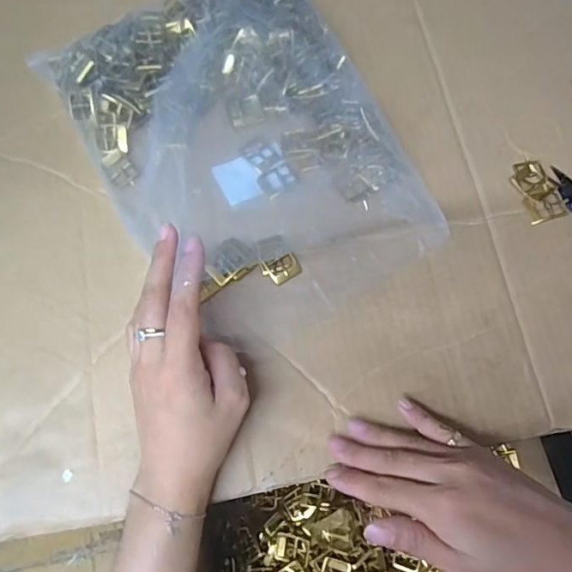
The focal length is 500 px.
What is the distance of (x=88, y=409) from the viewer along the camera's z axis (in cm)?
36.3

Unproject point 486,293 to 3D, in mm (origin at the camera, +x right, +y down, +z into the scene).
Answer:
(154, 7, 379)

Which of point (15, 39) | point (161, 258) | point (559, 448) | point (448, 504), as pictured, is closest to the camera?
point (448, 504)

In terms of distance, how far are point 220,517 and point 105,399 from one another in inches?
7.63

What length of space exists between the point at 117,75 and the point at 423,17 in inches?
10.97

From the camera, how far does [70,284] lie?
404 millimetres

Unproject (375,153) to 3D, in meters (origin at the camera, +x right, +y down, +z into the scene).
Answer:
(0.072, -0.104, 0.412)

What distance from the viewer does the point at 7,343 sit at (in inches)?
15.17

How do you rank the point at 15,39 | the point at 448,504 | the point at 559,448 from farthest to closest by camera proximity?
the point at 15,39 → the point at 559,448 → the point at 448,504

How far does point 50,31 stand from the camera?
1.672 ft

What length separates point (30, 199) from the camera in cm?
43.9

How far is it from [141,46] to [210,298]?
22.5 cm

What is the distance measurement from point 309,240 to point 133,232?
13.7 cm

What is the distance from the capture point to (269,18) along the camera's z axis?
18.10 inches

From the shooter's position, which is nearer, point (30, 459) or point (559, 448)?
point (30, 459)

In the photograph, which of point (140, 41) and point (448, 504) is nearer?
point (448, 504)

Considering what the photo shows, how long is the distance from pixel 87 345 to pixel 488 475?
0.963 feet

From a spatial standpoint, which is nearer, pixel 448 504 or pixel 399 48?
pixel 448 504

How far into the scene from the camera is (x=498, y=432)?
1.112 feet

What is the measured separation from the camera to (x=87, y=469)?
34.8cm

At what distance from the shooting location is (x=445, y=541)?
0.261m

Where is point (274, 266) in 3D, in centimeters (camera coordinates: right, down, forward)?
(-0.8, -1.4, 39.3)

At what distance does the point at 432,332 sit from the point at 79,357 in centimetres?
26.3
